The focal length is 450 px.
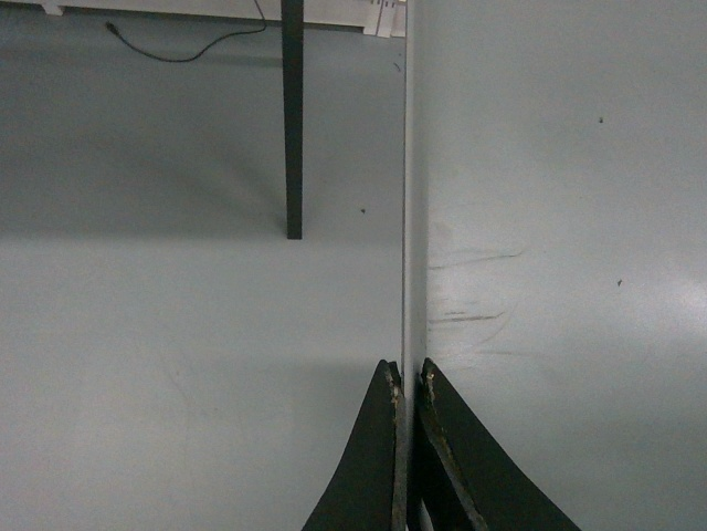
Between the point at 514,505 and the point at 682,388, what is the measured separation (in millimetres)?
78

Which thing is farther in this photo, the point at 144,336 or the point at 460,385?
the point at 144,336

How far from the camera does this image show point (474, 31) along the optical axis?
0.132m

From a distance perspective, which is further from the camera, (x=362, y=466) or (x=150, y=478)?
(x=150, y=478)

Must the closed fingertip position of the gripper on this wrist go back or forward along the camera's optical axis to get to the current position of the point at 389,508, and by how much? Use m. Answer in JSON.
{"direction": "back", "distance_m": 0.037}

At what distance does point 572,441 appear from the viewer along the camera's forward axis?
10.7 centimetres

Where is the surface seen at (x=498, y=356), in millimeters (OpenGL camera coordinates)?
(32, -20, -108)

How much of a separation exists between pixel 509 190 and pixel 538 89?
34 millimetres

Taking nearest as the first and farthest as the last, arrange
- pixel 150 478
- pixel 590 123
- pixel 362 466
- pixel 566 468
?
pixel 362 466 → pixel 566 468 → pixel 590 123 → pixel 150 478

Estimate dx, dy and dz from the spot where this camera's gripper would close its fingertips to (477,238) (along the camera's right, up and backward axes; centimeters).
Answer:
(2.0, 3.2, -1.5)

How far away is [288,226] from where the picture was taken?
3.421 feet

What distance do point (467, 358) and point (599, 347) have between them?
35mm

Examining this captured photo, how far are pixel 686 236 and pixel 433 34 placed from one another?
92mm

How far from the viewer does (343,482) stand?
6.5 centimetres

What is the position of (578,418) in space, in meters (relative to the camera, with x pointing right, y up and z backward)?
(0.052, -0.035, -0.109)

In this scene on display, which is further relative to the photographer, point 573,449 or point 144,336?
point 144,336

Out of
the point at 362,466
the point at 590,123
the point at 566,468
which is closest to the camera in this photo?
the point at 362,466

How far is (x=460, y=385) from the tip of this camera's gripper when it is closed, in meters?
0.017

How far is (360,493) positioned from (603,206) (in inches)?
4.14

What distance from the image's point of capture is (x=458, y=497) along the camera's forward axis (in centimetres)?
6.8

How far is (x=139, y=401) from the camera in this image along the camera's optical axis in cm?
89.8

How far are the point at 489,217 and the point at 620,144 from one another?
0.050 m

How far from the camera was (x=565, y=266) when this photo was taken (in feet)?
0.391

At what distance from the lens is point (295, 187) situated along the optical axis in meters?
0.941

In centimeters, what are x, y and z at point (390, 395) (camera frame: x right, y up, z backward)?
(0.5, -2.2, -8.1)

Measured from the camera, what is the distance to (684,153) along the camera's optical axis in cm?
13.4

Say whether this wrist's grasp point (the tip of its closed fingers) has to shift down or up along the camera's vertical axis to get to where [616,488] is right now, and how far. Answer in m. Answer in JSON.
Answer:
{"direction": "down", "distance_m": 0.028}
